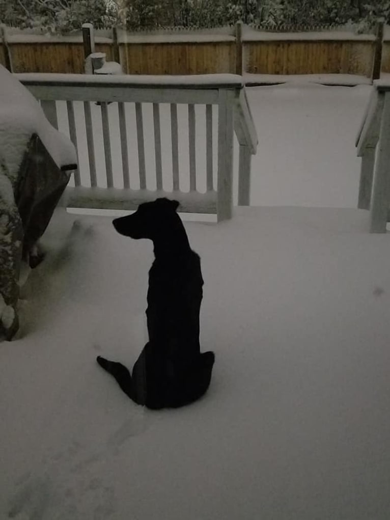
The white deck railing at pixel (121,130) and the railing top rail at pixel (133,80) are 0.3m apart.
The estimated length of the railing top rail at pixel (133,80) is 1.3m.
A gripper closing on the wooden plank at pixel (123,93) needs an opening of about 0.1m.
